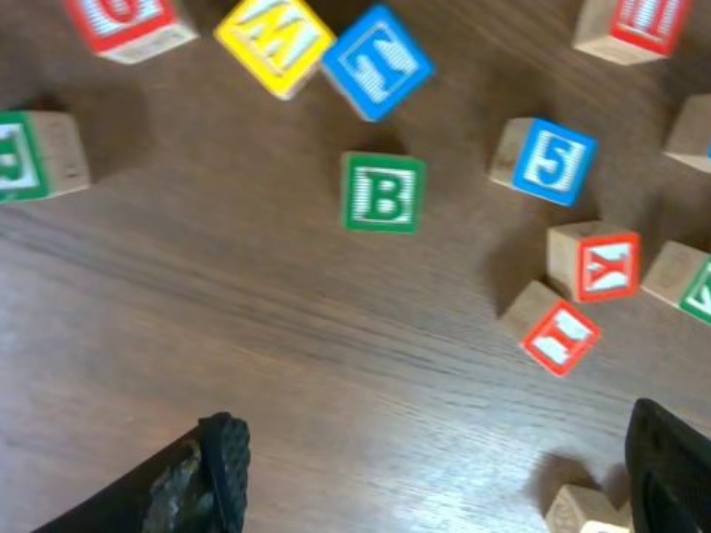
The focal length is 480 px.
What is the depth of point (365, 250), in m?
0.230
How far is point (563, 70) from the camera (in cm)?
22.2
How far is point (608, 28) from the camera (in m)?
0.192
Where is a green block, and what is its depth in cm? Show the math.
Position in the image: (382, 178)
Endpoints: (342, 190), (422, 196)
Span in pixels = √((422 − 342)² + (196 − 190)²) = 80 px
Actual span ≈ 3.2 cm
Depth = focal length × actual span ÷ span in pixels = 480 × 3.2 ÷ 80 = 19.2 cm
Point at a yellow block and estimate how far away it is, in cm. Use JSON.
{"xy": [274, 31], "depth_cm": 17.0}
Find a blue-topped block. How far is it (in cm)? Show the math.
Position in the image: (376, 64)
Endpoints: (342, 94), (409, 35)
Span in pixels = √((409 − 342)² + (94 − 35)²) = 89 px
Actual span ≈ 3.3 cm
Depth = focal length × actual span ÷ span in pixels = 480 × 3.3 ÷ 89 = 17.8 cm
